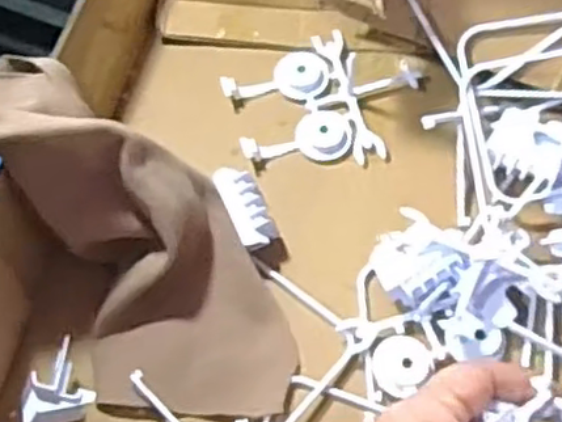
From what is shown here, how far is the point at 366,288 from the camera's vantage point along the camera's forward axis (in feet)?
2.006

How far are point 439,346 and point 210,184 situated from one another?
194mm

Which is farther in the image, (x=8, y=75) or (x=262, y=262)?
(x=262, y=262)

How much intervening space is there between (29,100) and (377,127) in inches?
10.70

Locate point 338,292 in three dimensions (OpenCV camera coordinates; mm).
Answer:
(41, 59, 612)

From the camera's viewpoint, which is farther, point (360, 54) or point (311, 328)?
point (360, 54)

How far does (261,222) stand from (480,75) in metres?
0.200

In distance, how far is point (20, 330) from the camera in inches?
23.36

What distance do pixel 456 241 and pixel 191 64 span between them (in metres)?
0.258

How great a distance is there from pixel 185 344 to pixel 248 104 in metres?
0.200

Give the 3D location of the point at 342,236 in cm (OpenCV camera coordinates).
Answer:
(4.5, 1.9, 63.1)

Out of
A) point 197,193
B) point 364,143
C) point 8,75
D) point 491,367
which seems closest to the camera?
point 491,367

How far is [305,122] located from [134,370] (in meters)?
0.229

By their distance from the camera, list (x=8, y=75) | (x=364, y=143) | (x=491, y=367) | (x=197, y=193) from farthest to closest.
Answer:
(x=364, y=143), (x=197, y=193), (x=8, y=75), (x=491, y=367)

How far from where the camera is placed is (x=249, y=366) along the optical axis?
1.938 feet

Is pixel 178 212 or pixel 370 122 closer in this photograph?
pixel 178 212

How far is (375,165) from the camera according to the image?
2.135ft

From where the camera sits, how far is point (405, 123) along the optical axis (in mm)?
664

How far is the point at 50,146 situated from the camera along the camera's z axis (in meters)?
0.498

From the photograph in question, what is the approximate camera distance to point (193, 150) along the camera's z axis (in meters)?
0.664

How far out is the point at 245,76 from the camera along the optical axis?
0.679 metres

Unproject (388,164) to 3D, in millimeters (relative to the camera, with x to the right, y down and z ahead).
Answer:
(82, -36, 652)

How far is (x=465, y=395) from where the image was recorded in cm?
36.9
